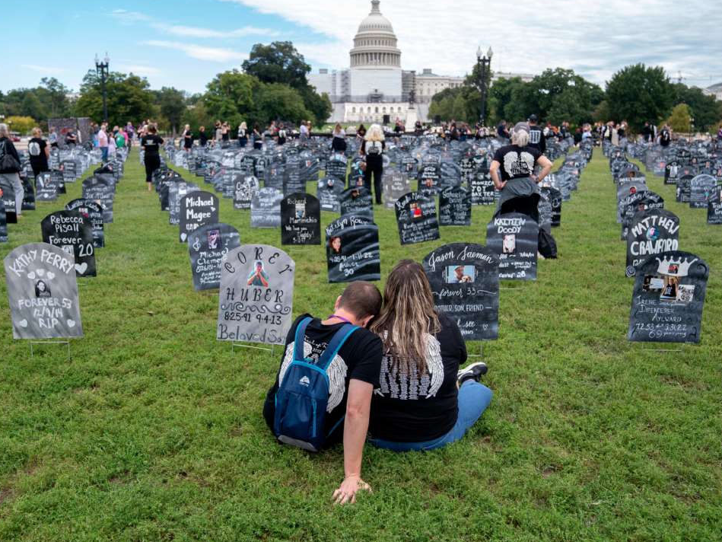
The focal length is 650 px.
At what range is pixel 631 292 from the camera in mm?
8525

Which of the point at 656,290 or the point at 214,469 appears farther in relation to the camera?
the point at 656,290

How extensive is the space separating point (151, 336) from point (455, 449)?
3.69 m

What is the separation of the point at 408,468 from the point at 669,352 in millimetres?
3458

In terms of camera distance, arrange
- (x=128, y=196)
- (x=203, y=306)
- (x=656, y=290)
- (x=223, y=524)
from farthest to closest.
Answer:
(x=128, y=196), (x=203, y=306), (x=656, y=290), (x=223, y=524)

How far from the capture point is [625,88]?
64.2 metres

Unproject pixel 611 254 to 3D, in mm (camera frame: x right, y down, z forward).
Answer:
(4080, -267, 10610)

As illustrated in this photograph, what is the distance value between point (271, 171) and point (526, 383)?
1424 centimetres

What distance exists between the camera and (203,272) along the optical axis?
8.00 metres

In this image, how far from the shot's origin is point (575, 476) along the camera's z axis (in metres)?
4.23

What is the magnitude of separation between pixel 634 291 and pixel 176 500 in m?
4.44

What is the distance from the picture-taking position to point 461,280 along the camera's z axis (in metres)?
5.93

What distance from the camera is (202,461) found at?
4364 mm

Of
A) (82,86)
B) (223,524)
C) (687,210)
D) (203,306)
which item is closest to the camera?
(223,524)

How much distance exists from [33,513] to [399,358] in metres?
2.34

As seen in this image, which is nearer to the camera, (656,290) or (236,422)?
(236,422)

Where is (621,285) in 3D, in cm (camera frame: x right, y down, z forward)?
(350, 20, 874)

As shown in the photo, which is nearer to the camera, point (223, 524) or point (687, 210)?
point (223, 524)

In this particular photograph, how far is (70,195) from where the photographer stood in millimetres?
18548

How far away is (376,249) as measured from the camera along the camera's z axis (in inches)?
328

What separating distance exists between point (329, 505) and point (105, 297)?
17.4 feet

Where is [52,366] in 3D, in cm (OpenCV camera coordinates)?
(-282, 87, 594)

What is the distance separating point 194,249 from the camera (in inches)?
306
